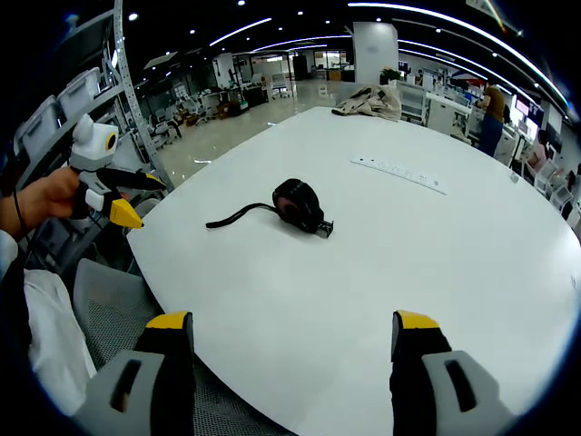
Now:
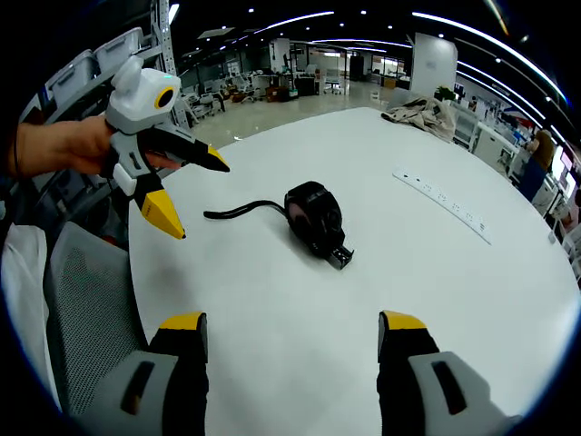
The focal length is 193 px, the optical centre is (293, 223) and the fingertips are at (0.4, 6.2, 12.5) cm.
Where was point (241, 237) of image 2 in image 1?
[243, 236]
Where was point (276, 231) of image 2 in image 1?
[270, 223]
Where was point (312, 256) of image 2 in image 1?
[303, 233]
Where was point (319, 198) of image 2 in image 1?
[299, 189]
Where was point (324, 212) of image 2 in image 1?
[305, 198]
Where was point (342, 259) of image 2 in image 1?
[326, 229]
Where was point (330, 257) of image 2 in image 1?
[317, 230]
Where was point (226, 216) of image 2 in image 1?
[226, 223]
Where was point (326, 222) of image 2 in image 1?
[309, 205]
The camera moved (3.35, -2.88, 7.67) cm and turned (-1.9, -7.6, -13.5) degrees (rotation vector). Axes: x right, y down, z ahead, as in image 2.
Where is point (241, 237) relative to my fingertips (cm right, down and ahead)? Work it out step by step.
Match in image 1: (243, 236)
Lens distortion: small
Corrected for the turn = (243, 236) rotated by (1.9, 7.6, 13.5) degrees = (269, 221)
Disparity in x = 269 - 241 = 28 px
Pixels from centre = 269 - 293 = -24 px
Depth = (focal length · move right - pixels from centre · move ahead) / disparity = (193 · 3.35 - (-24) · 7.67) / 28 = (646.55 - (-184.08)) / 28 = 830.63 / 28 = 29.7 cm
Right of the camera ≈ -8.2 cm
Down from the camera ≈ 2.2 cm
Offset = (right, down, depth) - fingertips = (-8.2, 2.2, 29.7) - (0.4, 6.2, 12.5) = (-8.6, -4.0, 17.2) cm
Between the fingers? no
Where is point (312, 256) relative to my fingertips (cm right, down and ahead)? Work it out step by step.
Match in image 1: (303, 233)
Lens distortion: small
Corrected for the turn = (303, 233) rotated by (1.9, 7.6, 13.5) degrees = (327, 232)
Disparity in y = 232 - 256 = -24 px
Pixels from centre = 232 - 223 = 9 px
Depth = (focal length · move down - pixels from centre · move ahead) / disparity = (193 · (-2.88) - 9 · 7.67) / (-24) = (-555.84 - 69.03) / (-24) = -624.87 / (-24) = 26.0 cm
Right of the camera = (x - centre x) · depth / focal length = (312 - 293) · 26.0 / 193 = 2.6 cm
Down from the camera = (y - centre y) · depth / focal length = (256 - 223) · 26.0 / 193 = 4.4 cm
Offset = (right, down, depth) - fingertips = (2.6, 4.4, 26.0) - (0.4, 6.2, 12.5) = (2.2, -1.8, 13.5) cm
Between the fingers? no
